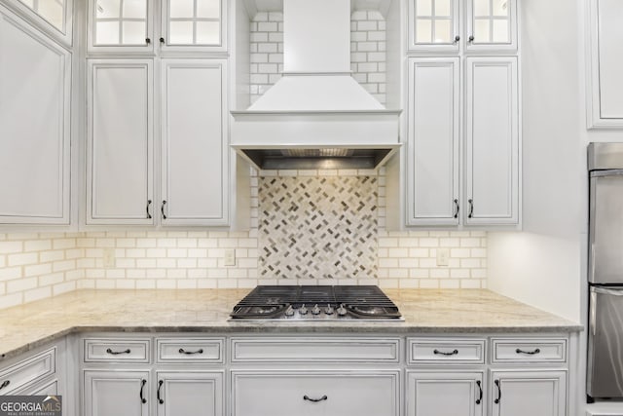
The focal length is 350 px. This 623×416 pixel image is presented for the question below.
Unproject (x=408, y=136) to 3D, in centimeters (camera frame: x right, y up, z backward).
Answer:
(56, 41, -202)

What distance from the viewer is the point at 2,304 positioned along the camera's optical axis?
1903 mm

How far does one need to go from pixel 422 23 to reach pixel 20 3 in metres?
2.07

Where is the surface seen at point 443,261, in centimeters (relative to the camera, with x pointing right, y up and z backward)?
(91, -37, -241)

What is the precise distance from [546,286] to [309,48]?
6.01ft

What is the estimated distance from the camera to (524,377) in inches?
66.2

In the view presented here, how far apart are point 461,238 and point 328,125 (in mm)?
1297

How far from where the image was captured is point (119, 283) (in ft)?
7.92

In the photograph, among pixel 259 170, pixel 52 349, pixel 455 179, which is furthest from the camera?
pixel 259 170

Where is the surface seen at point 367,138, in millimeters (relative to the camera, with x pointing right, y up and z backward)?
(287, 355, -1793)

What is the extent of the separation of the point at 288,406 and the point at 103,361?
92 cm

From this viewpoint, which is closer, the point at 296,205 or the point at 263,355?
the point at 263,355

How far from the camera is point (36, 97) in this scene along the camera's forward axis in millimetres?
1757

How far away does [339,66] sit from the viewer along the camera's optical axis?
1979 mm

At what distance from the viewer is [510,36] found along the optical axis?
2.03 m

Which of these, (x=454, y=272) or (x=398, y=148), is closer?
(x=398, y=148)

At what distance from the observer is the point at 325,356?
1701 millimetres

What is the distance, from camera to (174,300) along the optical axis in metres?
2.13

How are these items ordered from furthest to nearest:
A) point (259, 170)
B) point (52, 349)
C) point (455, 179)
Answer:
point (259, 170) > point (455, 179) > point (52, 349)

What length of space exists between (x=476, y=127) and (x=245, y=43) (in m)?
1.54

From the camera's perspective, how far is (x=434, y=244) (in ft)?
7.90

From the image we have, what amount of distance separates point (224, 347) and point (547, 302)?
168 cm
